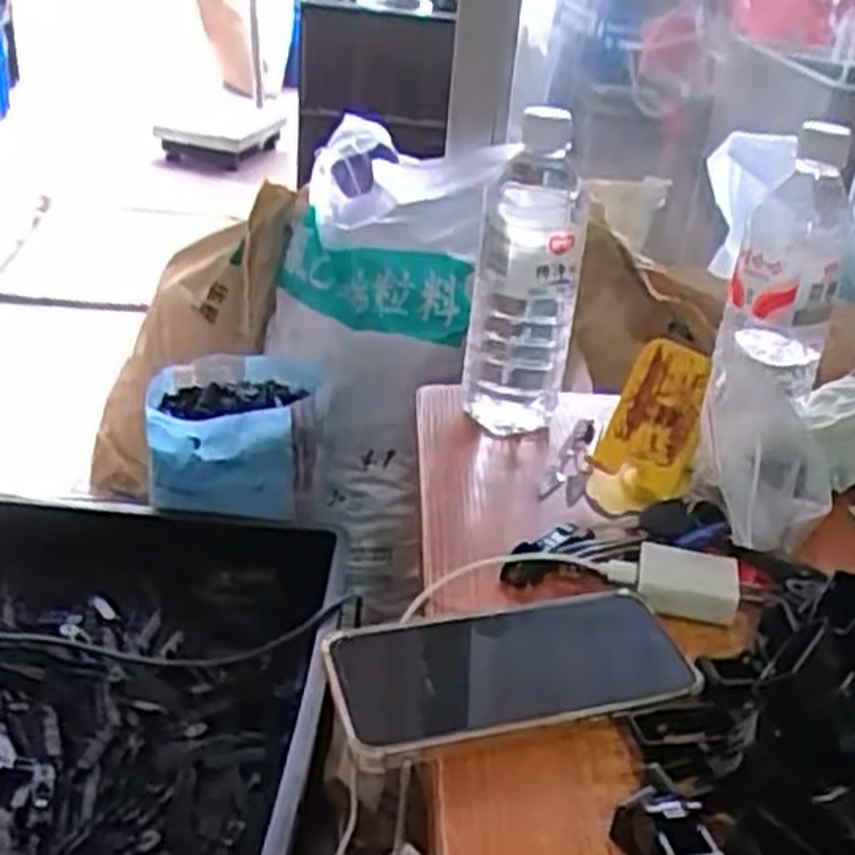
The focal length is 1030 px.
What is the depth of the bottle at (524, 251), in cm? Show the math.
Edges: (549, 107), (505, 436)
True size ≈ 21.7 cm
Size in pixels = √((549 - 505)² + (436 - 107)²) = 332 px
Depth = focal length · true size / size in pixels = 1030 · 21.7 / 332 = 67.3 cm
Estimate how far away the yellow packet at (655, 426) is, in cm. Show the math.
Edges: (697, 350), (614, 516)
True size ≈ 11.3 cm
Size in pixels = √((697 - 614)² + (516 - 350)²) = 186 px
Depth = focal length · true size / size in pixels = 1030 · 11.3 / 186 = 62.6 cm
